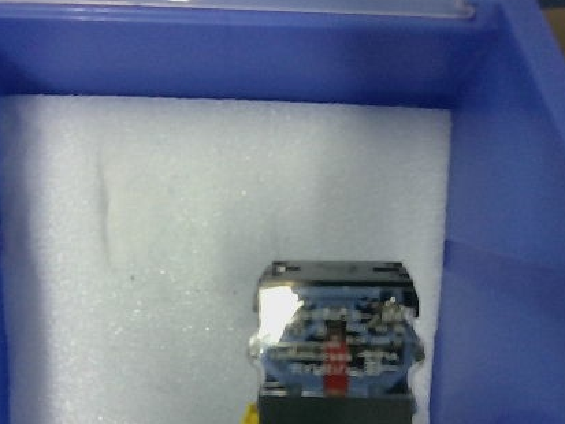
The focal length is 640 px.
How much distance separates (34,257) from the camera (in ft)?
0.822

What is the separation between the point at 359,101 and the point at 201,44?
0.067 m

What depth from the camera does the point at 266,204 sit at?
25.2 centimetres

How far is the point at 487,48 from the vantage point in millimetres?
217

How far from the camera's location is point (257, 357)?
138 millimetres

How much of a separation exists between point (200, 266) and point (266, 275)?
11.3 centimetres

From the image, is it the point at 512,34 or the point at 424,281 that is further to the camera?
the point at 424,281

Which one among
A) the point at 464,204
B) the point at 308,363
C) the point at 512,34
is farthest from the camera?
the point at 464,204

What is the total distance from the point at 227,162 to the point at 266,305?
0.118 metres

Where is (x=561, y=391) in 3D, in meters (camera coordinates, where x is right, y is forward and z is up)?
(0.073, 0.164, -0.047)

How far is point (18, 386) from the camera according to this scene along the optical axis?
0.254m

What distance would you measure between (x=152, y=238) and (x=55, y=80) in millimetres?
68

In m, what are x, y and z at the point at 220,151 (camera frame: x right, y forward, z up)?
(-0.024, 0.249, 0.023)

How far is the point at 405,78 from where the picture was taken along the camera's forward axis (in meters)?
0.235

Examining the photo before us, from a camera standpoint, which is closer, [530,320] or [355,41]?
[530,320]

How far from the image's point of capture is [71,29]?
0.207 meters

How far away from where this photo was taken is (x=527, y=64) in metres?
0.189

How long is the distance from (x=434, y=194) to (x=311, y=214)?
5.0cm

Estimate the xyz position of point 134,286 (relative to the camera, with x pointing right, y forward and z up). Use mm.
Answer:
(-59, 253, -30)

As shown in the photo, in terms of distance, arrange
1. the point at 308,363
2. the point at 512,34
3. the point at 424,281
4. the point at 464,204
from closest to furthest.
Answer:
1. the point at 308,363
2. the point at 512,34
3. the point at 464,204
4. the point at 424,281

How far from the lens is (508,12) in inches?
8.07

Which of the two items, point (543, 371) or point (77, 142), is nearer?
point (543, 371)
